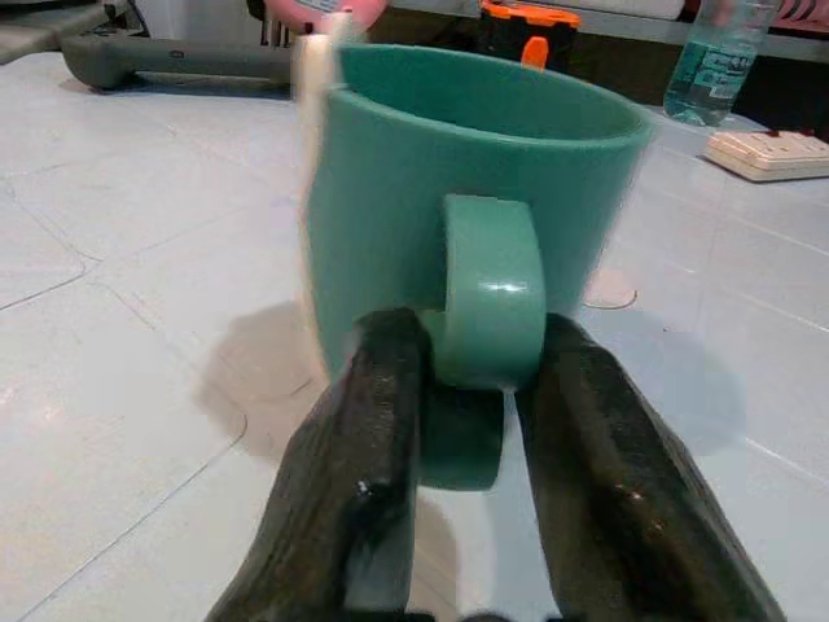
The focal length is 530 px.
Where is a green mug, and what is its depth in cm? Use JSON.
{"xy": [470, 182], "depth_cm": 8.9}
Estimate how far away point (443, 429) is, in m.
0.09
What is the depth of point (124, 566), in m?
0.12
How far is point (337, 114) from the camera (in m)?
0.10
